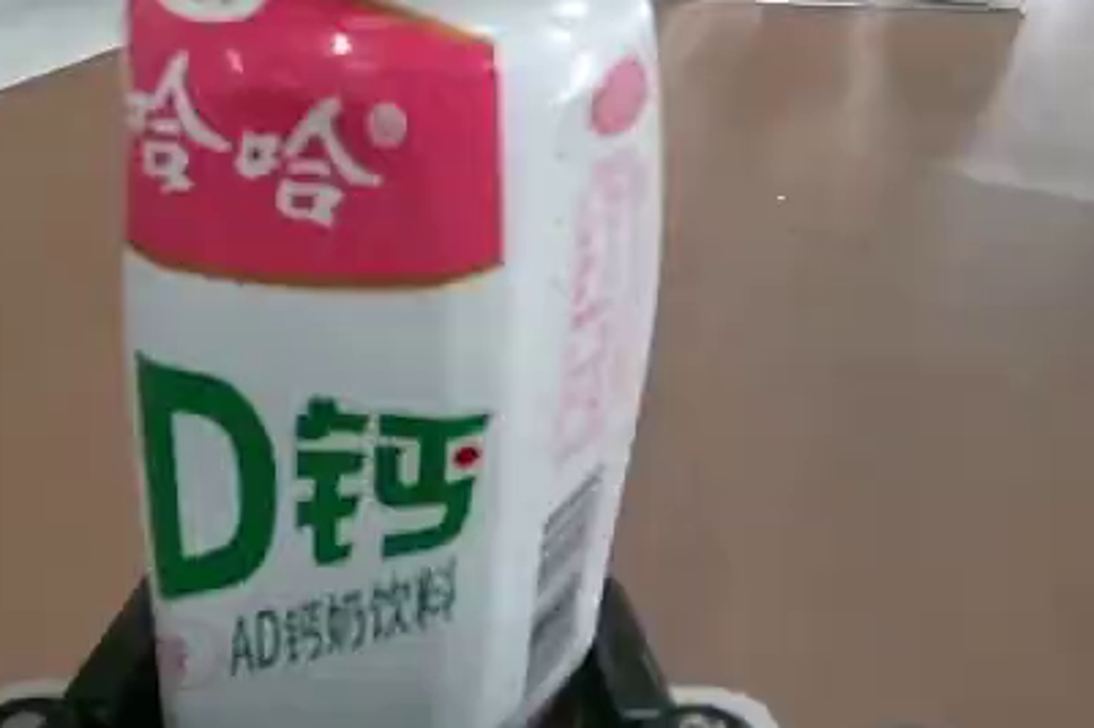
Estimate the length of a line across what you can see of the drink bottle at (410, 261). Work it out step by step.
Physical size: about 5.1 cm
Opposite edges: (124, 261), (658, 261)
Apparent size = 658 - 124 = 534 px
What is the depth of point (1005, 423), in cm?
31.6
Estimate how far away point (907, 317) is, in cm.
37.3
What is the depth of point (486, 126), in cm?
8.2
